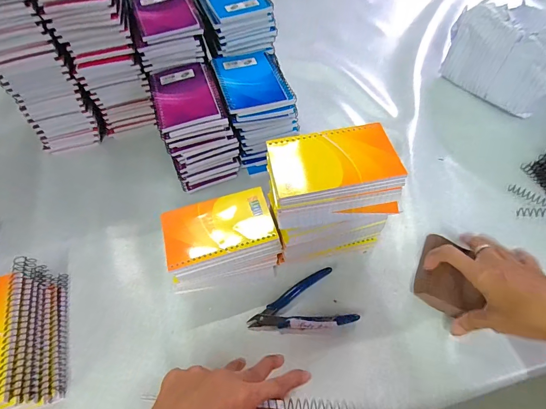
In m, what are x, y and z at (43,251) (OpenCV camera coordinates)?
(-0.337, 0.069, 0.489)

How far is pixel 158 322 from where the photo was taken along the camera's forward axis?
1.319 feet

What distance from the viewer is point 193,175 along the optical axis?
1.664 ft

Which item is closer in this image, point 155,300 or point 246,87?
point 155,300

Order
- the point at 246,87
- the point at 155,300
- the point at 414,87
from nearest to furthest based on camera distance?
the point at 155,300 < the point at 246,87 < the point at 414,87

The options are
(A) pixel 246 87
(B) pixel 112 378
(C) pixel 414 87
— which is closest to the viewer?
(B) pixel 112 378

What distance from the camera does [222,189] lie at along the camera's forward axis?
533 mm

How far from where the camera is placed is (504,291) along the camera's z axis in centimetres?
30.0

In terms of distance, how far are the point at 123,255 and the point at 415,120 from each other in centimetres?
51.6

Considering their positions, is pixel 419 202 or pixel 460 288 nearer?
pixel 460 288

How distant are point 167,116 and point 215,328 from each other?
285 mm

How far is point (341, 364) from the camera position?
0.37m

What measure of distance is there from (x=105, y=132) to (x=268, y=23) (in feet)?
1.11

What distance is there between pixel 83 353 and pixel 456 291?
43.1cm

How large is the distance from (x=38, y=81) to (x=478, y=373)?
685 mm

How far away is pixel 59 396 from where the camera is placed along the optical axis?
0.36 metres

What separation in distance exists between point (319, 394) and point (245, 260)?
167 millimetres

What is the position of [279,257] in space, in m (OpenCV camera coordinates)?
(0.009, 0.069, 0.429)

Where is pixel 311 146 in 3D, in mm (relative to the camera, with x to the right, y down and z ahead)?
(41, -63, 358)

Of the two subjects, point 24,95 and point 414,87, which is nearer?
point 24,95

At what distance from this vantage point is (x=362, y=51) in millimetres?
743

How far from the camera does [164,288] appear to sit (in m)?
0.42

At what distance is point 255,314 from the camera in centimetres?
39.9
